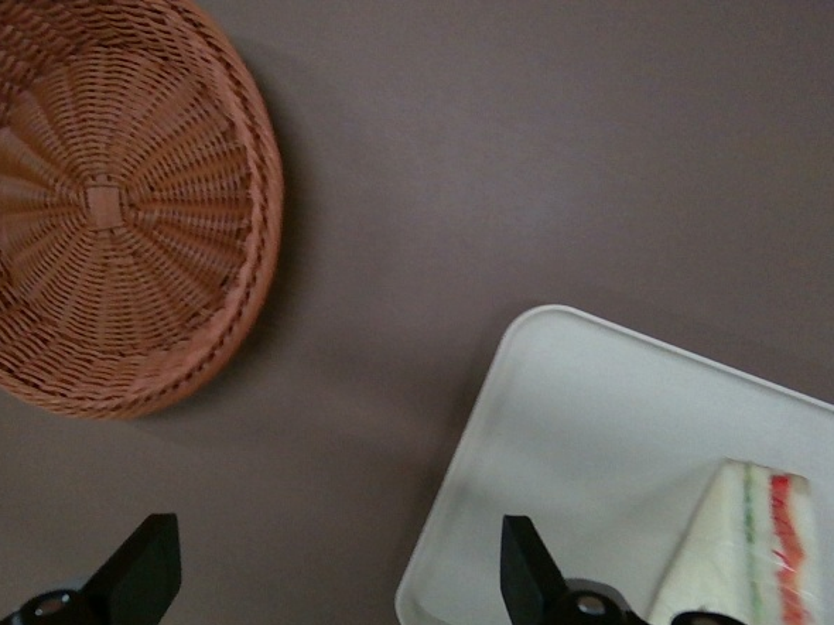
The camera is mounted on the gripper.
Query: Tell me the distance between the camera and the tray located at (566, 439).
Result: 367 millimetres
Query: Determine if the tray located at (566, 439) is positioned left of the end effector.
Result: No
